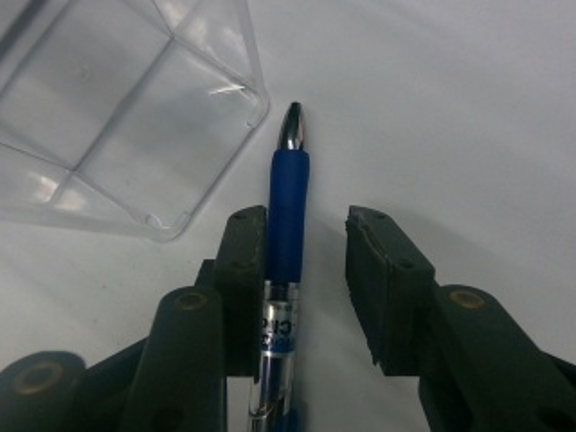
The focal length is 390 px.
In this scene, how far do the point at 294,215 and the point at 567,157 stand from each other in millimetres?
84

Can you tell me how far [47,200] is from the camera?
125mm

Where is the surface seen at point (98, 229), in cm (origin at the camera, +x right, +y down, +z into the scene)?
(-6.1, 0.4, 12.3)

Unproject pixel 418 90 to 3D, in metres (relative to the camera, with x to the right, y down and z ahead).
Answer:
(0.040, -0.038, 0.120)

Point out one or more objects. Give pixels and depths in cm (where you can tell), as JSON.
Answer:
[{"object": "blue pen", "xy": [288, 197], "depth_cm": 9.6}, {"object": "clear plastic organizer", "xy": [72, 108]}]

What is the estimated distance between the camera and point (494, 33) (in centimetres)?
12.0

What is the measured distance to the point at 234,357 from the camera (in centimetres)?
7.0

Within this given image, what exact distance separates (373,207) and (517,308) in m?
0.049

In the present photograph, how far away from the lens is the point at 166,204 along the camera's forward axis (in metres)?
0.122

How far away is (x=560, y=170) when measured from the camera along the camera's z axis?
116 millimetres

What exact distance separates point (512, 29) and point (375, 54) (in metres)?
0.041

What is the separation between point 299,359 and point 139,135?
86 mm

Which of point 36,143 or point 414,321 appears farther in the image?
point 36,143

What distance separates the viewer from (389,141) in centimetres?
11.9

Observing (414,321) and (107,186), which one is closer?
(414,321)

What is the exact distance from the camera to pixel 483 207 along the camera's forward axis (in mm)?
116

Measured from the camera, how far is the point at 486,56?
0.393ft
